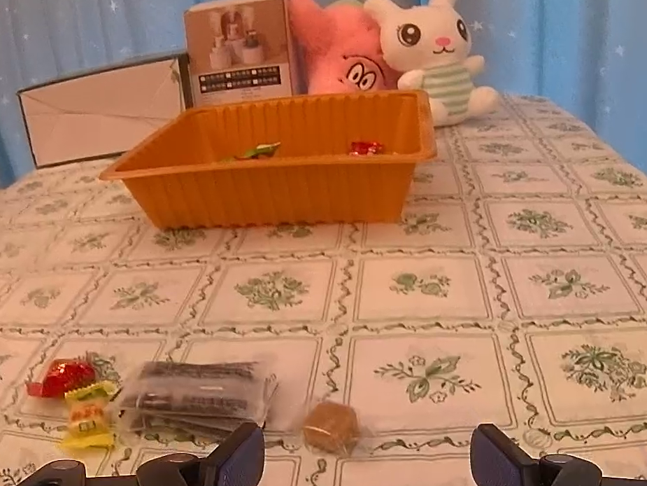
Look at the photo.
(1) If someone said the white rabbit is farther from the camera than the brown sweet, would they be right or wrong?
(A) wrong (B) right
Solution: B
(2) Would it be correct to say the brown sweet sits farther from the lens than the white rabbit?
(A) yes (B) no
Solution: B
